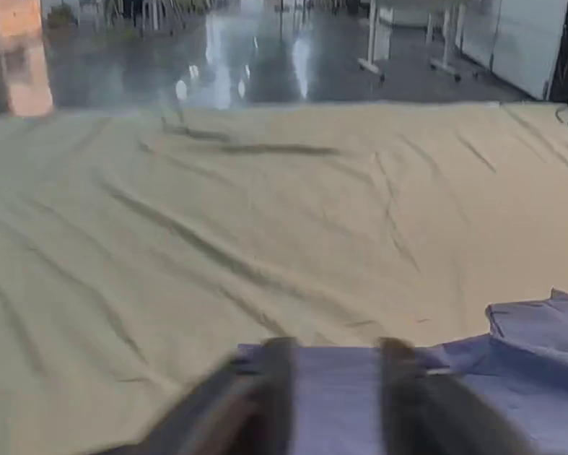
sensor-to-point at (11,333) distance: 15.8 inches
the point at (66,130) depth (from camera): 35.5 inches
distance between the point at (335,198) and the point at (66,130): 27.1 inches
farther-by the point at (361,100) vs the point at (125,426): 90.9 inches
